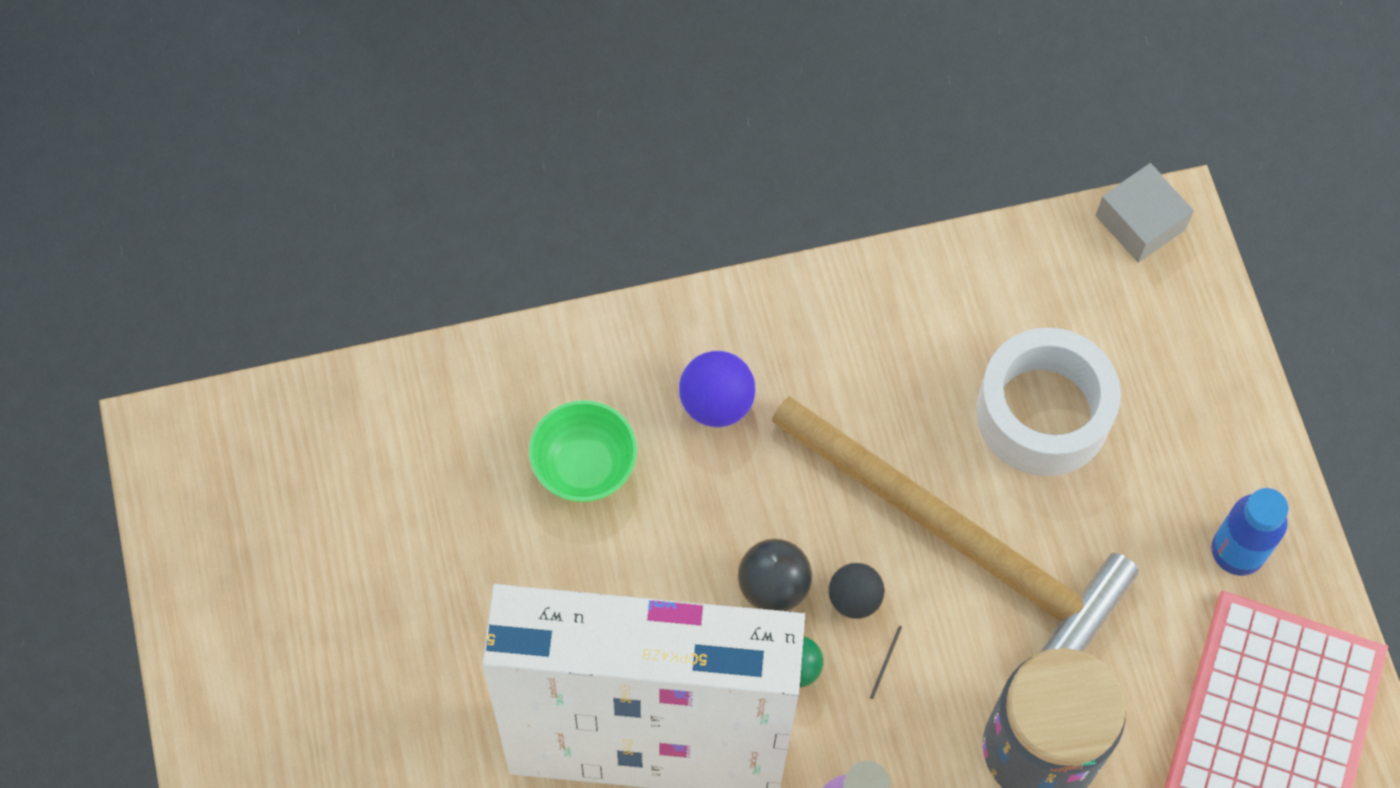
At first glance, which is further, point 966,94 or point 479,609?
point 966,94

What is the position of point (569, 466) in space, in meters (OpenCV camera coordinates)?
(-0.102, 0.057, 1.813)

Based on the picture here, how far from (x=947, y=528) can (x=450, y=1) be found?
1467 millimetres

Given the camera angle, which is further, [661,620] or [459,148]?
[459,148]

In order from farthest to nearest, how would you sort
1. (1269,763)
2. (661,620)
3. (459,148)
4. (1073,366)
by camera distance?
(459,148) → (1073,366) → (1269,763) → (661,620)

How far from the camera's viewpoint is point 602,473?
181.1 cm

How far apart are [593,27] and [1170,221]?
1282 millimetres

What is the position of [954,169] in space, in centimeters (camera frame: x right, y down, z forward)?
(32.0, -28.3, 292.2)

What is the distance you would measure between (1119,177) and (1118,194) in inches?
41.85

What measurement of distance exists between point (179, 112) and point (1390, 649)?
1.616 m

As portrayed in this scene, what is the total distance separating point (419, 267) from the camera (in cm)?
285.7

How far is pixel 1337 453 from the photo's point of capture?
9.113ft

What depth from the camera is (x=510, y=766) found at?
5.569 feet

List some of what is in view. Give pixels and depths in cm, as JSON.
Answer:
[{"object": "block", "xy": [1144, 212], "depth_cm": 187.4}, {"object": "ball", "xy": [717, 388], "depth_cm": 178.2}]

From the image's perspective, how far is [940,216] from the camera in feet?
9.499

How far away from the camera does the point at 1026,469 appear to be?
1.815 meters

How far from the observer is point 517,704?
1538 mm

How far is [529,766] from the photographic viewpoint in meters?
1.692
